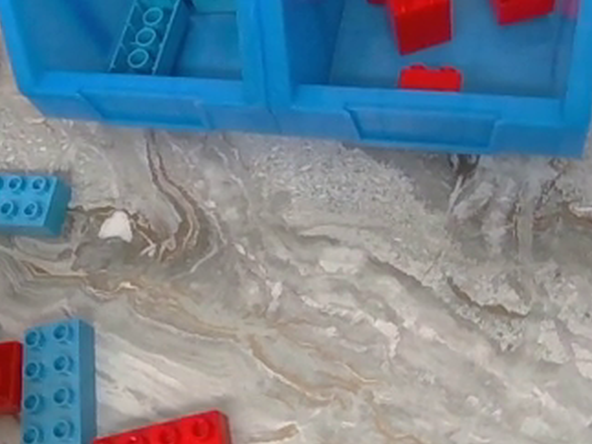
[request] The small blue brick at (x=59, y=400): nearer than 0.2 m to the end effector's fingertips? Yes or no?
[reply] no
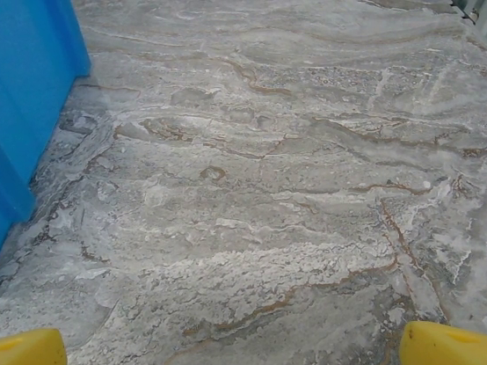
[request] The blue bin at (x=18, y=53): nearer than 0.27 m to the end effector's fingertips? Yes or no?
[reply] yes
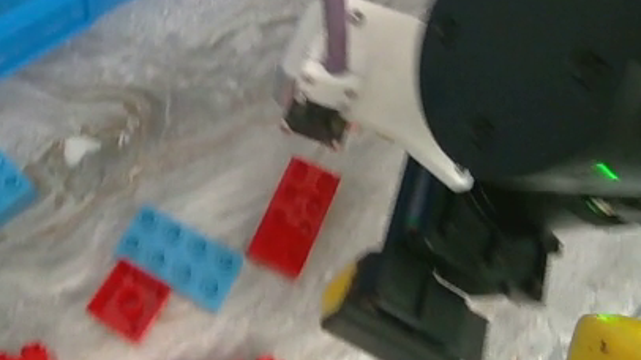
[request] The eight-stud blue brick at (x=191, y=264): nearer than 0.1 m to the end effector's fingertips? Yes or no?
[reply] no
